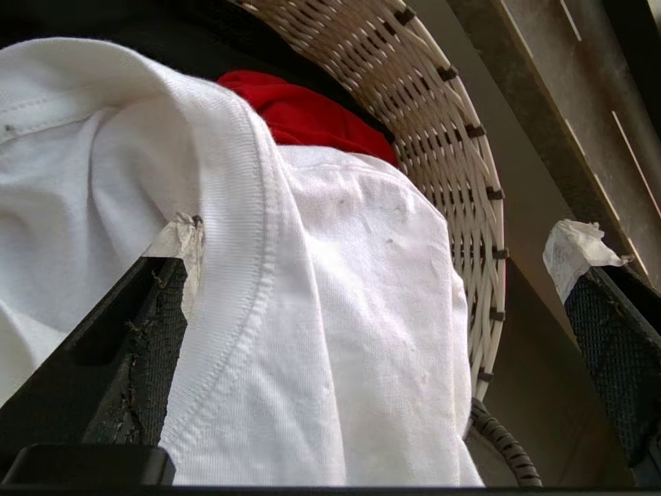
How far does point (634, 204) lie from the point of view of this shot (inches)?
It's 19.4 in away.

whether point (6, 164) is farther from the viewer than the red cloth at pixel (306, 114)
no

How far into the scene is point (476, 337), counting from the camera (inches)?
Depth: 11.4 in.

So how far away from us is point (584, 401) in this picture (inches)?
Roughly 39.0 in.

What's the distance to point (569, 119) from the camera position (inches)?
16.4 in.

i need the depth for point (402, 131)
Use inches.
That's 11.8 in.

